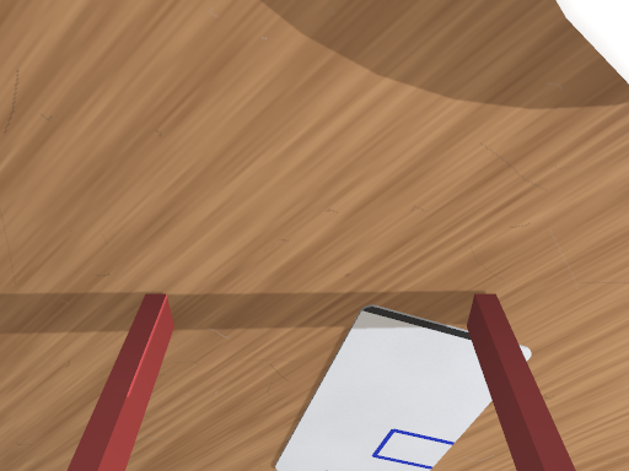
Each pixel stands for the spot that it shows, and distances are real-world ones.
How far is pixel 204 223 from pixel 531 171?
0.08m

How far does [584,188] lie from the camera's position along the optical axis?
0.362 ft

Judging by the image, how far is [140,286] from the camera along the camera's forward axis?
0.13 meters

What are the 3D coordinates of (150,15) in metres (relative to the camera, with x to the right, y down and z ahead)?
(-0.031, -0.042, 0.090)

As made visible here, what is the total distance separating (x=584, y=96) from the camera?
9.8 cm

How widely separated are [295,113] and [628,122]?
0.07 meters

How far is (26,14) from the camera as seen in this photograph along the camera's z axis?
9.0cm

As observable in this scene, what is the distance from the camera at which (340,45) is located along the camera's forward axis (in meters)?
0.09

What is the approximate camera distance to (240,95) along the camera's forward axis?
9.8 centimetres

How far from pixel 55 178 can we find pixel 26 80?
2.2 centimetres

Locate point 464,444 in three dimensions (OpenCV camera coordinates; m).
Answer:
(0.053, 0.073, 0.167)

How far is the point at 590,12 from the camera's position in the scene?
6.8 centimetres

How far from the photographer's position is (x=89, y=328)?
136mm

